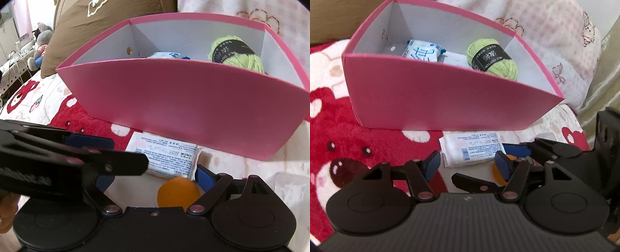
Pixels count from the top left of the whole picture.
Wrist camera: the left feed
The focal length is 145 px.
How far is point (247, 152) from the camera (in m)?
0.14
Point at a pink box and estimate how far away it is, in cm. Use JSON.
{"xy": [184, 108], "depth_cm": 12.4}
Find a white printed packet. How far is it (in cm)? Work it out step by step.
Location: (166, 155)
Endpoints: (156, 176), (165, 138)
Apparent size = sqrt((165 - 156)**2 + (176 - 138)**2) = 39 px
Real size ~ 4.3 cm
Depth = focal length * real size / apparent size = 145 * 4.3 / 39 = 16.0 cm
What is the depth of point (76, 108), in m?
0.26
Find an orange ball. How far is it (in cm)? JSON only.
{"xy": [178, 191], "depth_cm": 11.6}
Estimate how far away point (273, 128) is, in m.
0.09
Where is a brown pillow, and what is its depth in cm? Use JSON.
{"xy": [96, 25], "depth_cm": 30.4}
